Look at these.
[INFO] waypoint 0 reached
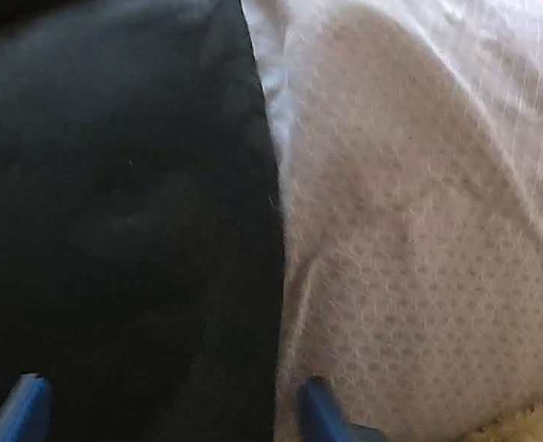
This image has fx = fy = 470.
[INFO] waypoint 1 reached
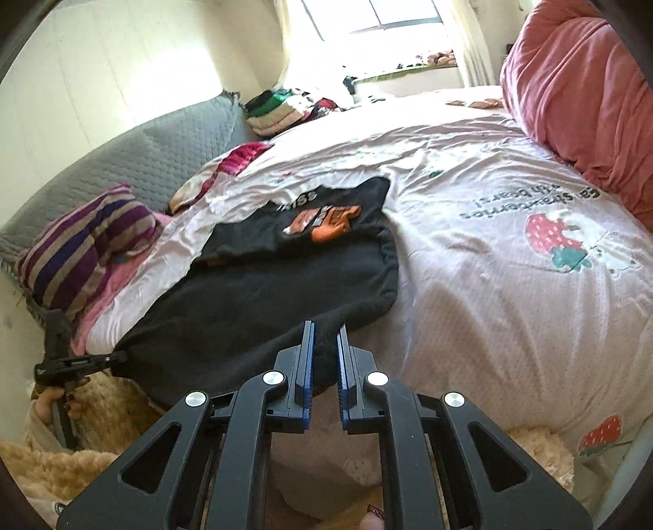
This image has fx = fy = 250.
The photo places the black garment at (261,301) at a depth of 31.0 cm.
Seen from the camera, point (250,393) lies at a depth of 6.8 cm.
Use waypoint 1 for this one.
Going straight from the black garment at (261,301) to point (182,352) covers 13.5 cm.
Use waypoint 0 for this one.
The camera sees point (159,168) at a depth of 13.6 cm.
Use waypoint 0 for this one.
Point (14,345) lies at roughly 11.7 cm from the camera.
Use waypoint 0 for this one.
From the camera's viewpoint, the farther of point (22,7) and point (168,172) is point (22,7).
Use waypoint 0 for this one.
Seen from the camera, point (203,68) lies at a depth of 15.8 cm.
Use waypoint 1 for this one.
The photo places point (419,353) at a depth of 17.9 cm.
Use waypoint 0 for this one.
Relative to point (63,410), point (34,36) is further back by 9.6 cm.
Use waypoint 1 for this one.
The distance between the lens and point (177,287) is 41.9 cm.
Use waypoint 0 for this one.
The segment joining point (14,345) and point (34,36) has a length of 17.1 cm.
